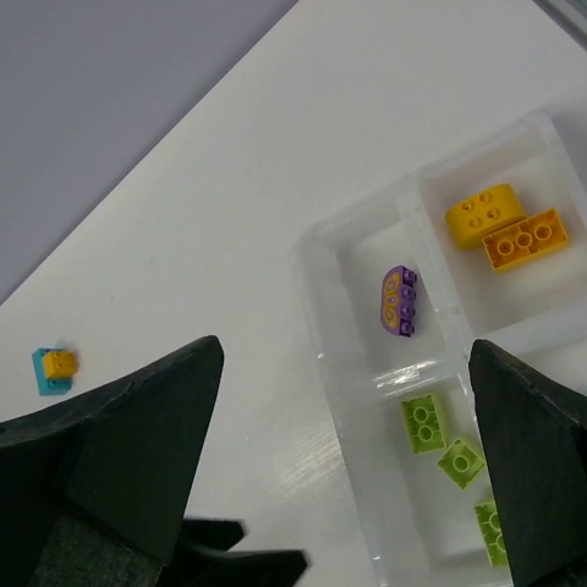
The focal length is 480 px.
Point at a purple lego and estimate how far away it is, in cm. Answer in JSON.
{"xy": [398, 294], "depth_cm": 42.7}
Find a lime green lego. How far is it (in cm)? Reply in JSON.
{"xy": [422, 412], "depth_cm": 42.0}
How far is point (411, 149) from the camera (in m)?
0.481
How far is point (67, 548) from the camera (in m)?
0.075
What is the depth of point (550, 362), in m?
0.395
